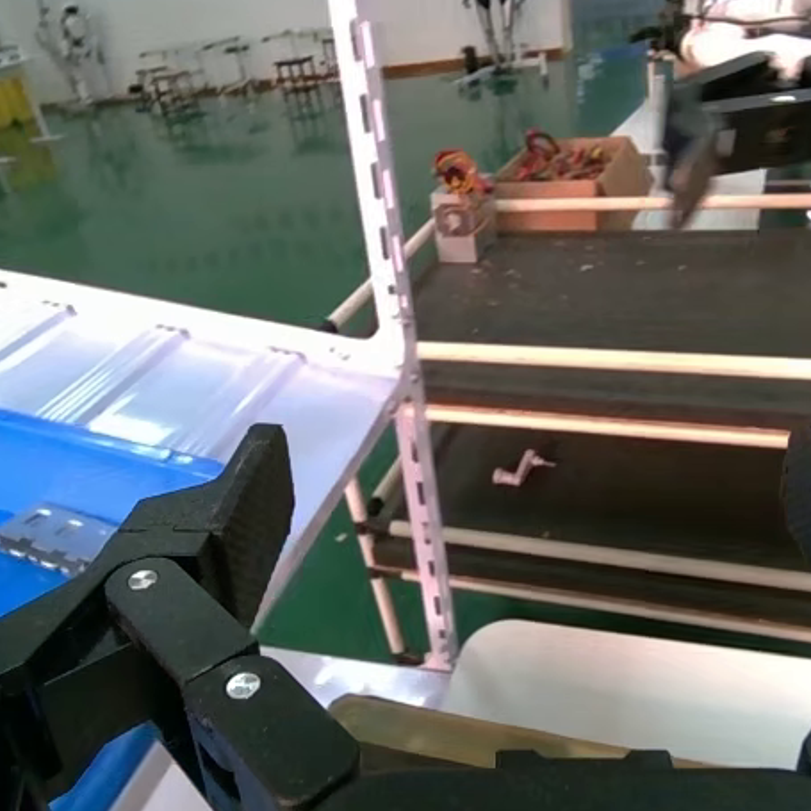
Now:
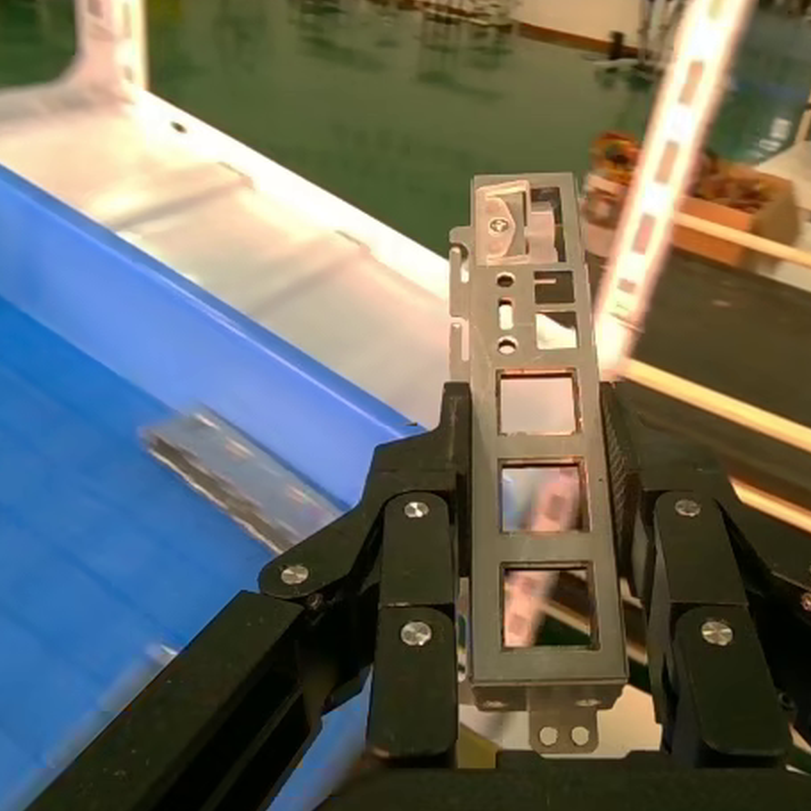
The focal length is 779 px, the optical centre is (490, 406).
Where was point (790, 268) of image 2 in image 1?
[651, 215]
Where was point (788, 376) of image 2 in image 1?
[656, 312]
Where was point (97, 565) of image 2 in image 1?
out of view
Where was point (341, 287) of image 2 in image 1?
[165, 371]
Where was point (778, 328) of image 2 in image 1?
[642, 272]
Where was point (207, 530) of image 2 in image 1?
hidden
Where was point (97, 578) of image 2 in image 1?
out of view
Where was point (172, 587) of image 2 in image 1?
hidden
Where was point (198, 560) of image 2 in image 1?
hidden
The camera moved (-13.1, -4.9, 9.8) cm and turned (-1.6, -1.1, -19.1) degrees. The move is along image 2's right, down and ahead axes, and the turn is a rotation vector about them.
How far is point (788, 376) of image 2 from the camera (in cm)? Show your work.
In image 1: (656, 312)
Lens distortion: small
Without the rotation = (656, 312) rotated by (1.6, 1.1, 19.1) degrees = (697, 352)
Disparity in x = 697 − 788 = -91 px
Pixels from centre = 697 − 490 = 207 px
Depth = (focal length × move right − pixels from centre × move ahead) / disparity = (779 × (-13.1) − 207 × 9.8) / (-91) = (-10204.9 − 2028.6) / (-91) = -12233.5 / (-91) = 134.4 cm
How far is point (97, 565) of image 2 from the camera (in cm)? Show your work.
In image 1: out of view, so can't triangulate
Depth by eye ≈ 31.6 cm
